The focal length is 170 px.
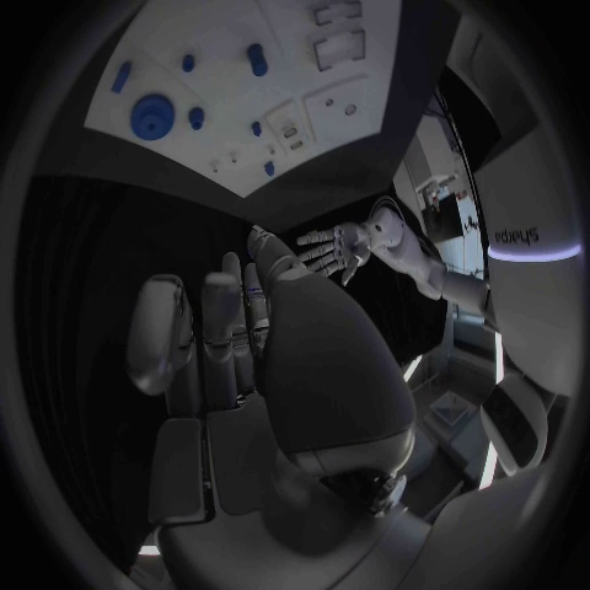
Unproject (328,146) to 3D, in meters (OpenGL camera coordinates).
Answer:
(0.089, 0.276, -0.323)

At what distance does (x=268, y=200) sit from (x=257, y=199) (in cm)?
4.3

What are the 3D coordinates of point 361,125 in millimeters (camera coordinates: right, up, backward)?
(152, 289, -265)

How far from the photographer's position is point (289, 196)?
0.52m

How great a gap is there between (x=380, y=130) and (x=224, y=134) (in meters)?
0.35

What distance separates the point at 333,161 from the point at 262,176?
0.20m

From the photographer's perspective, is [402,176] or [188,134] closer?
[188,134]

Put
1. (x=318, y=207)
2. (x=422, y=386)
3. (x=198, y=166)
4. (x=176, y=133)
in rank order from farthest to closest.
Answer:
1. (x=422, y=386)
2. (x=318, y=207)
3. (x=198, y=166)
4. (x=176, y=133)

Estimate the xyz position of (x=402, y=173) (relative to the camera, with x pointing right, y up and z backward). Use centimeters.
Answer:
(114.4, 98.7, -129.5)

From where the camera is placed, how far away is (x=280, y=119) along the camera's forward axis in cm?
22.0

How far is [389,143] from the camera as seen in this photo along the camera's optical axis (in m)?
0.33

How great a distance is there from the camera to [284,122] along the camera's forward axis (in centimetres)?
22.7

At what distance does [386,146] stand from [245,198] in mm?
431

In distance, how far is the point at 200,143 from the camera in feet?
0.69

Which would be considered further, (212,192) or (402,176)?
(402,176)

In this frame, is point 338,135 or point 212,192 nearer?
point 338,135

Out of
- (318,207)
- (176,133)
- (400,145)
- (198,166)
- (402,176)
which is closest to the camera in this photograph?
(176,133)

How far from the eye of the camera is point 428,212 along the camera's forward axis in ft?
4.26

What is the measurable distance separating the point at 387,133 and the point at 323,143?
0.18 meters

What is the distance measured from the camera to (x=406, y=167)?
1.29 m

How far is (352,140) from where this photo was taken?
31.2 cm

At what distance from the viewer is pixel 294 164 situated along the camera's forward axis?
1.187 feet

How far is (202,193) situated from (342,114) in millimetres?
343
